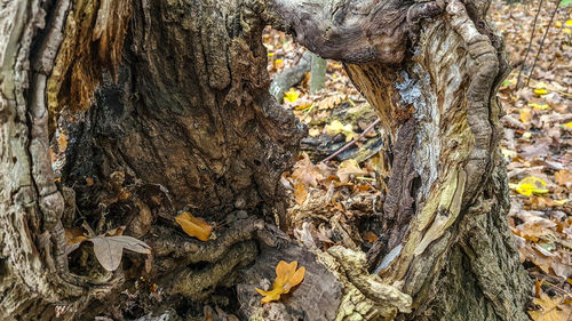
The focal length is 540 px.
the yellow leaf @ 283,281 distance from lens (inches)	26.8
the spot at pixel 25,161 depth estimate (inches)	18.7
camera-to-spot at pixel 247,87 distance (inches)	27.3
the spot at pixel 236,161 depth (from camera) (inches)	29.3
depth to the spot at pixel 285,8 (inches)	26.2
